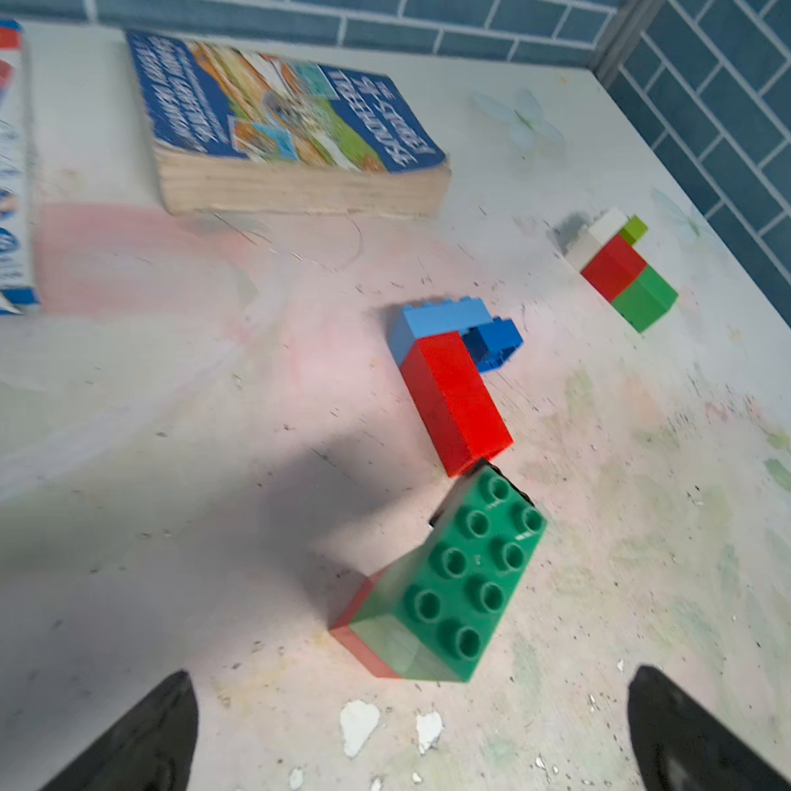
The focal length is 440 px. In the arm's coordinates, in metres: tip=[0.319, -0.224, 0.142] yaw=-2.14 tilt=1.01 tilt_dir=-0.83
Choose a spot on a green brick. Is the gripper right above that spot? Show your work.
Green brick: pixel (648, 298)
Where the gripper would land: (305, 675)
Gap right in the image ≈ 0.260 m
Gap up in the image ≈ 0.267 m
Image right, in the arm's axes = (cos(yaw), sin(yaw)) = (cos(-2.14), sin(-2.14)) = (-0.539, -0.842)
Image up, in the arm's axes = (-sin(yaw), cos(yaw)) = (0.842, -0.539)
Move = gap right × image right + gap up × image up = 0.260 × (-0.539, -0.842) + 0.267 × (0.842, -0.539) = (0.085, -0.363) m
Target = tip + move = (0.319, -0.224) + (0.085, -0.363) = (0.404, -0.587) m
Distance to move = √(0.085² + (-0.363)²) = 0.373 m
Lined up (within 0.02 m)? 0.373 ≥ 0.02, so no
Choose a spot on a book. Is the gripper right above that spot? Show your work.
Book: pixel (275, 133)
Where the gripper would land: (305, 675)
Gap right in the image ≈ -0.057 m
Gap up in the image ≈ 0.293 m
Image right, in the arm's axes = (cos(yaw), sin(yaw)) = (cos(-2.14), sin(-2.14)) = (-0.539, -0.842)
Image up, in the arm's axes = (-sin(yaw), cos(yaw)) = (0.842, -0.539)
Move = gap right × image right + gap up × image up = -0.057 × (-0.539, -0.842) + 0.293 × (0.842, -0.539) = (0.277, -0.110) m
Target = tip + move = (0.319, -0.224) + (0.277, -0.110) = (0.596, -0.334) m
Distance to move = √(0.277² + (-0.110)²) = 0.298 m
Lined up (within 0.02 m)? 0.298 ≥ 0.02, so no
